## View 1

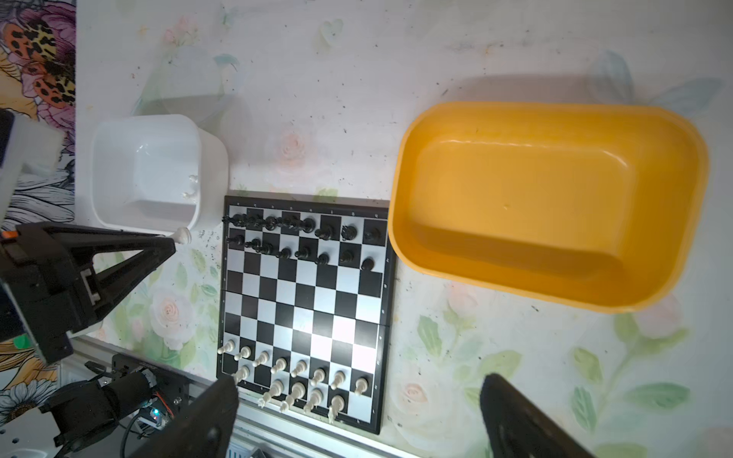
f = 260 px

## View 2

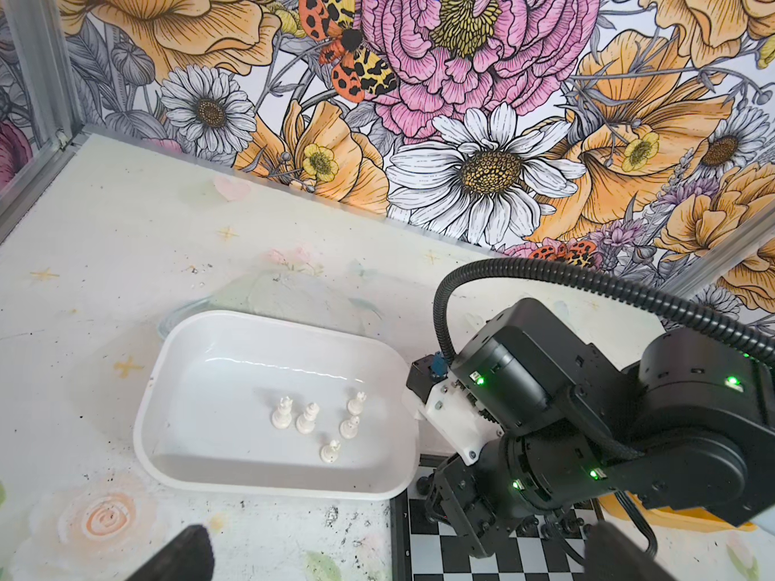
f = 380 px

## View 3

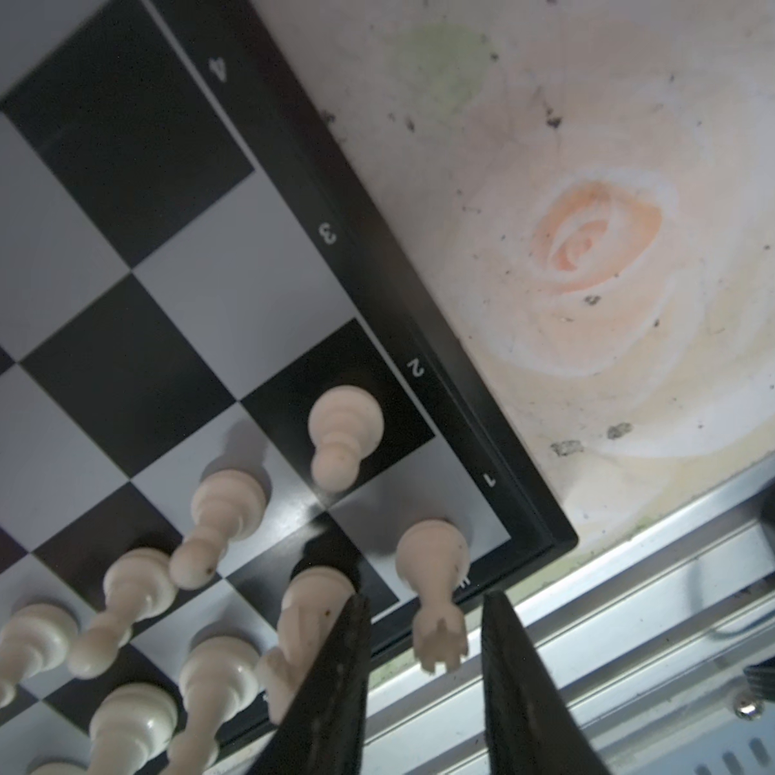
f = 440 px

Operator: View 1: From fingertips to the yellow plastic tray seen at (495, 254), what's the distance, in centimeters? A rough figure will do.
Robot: The gap is 27 cm.
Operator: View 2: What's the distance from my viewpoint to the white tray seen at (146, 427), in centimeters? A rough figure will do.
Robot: Around 31 cm.
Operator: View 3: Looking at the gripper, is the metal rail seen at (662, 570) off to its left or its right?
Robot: Easy: right.
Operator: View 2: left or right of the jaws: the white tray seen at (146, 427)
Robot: It's left for the white tray seen at (146, 427).
